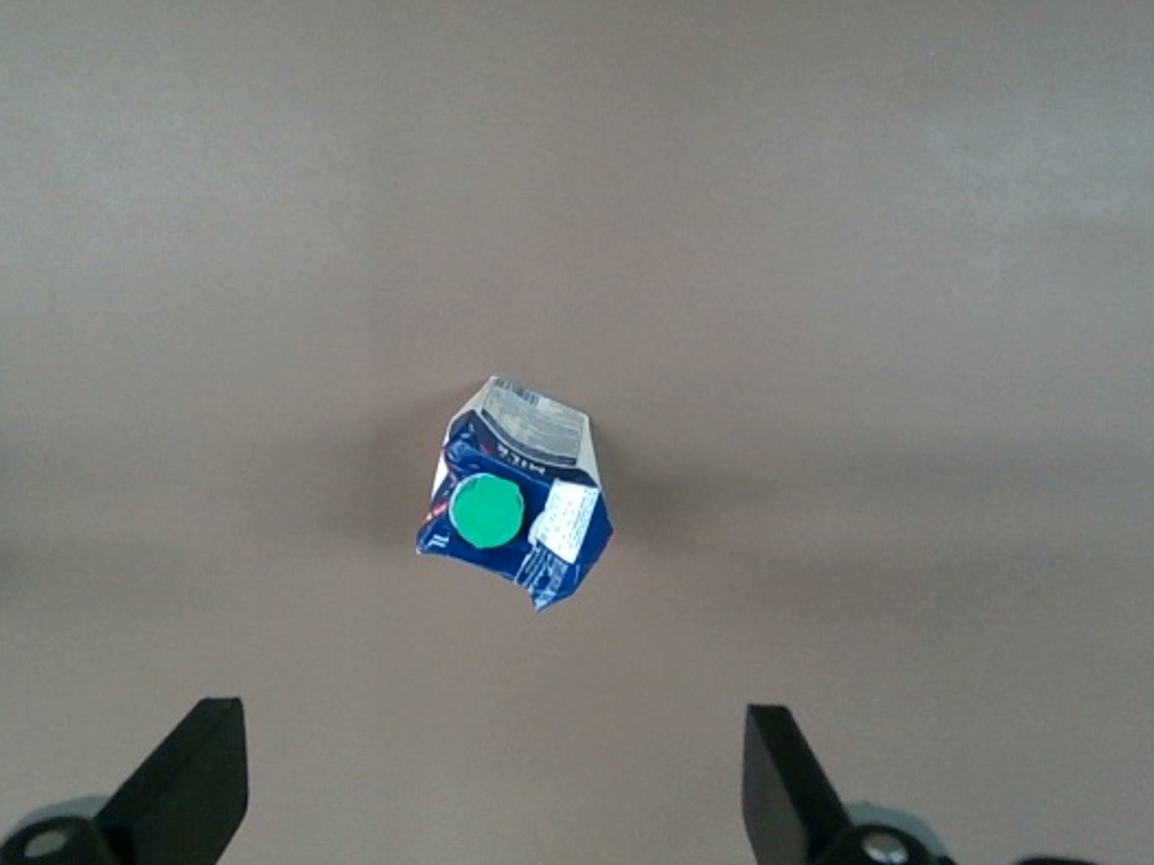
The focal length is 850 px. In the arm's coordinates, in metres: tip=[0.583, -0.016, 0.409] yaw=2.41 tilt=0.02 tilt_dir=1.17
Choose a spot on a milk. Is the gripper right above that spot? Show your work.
Milk: at (515, 496)
Spot straight below the gripper: (527, 483)
Gap right in the picture ≈ -0.005 m
Gap up in the picture ≈ -0.005 m
Picture right, in the arm's axes = (cos(yaw), sin(yaw)) = (cos(2.41), sin(2.41)) = (-0.744, 0.668)
Picture up, in the arm's axes = (-sin(yaw), cos(yaw)) = (-0.668, -0.744)
Move = gap right × picture right + gap up × picture up = -0.005 × (-0.744, 0.668) + (-0.005) × (-0.668, -0.744) = (0.007, 0.000) m
Target = tip + move = (0.583, -0.016) + (0.007, 0.000) = (0.590, -0.016) m
Distance to move = √(0.007² + 0.000²) = 0.007 m
Lined up (within 0.02 m)? 0.007 < 0.02, so yes
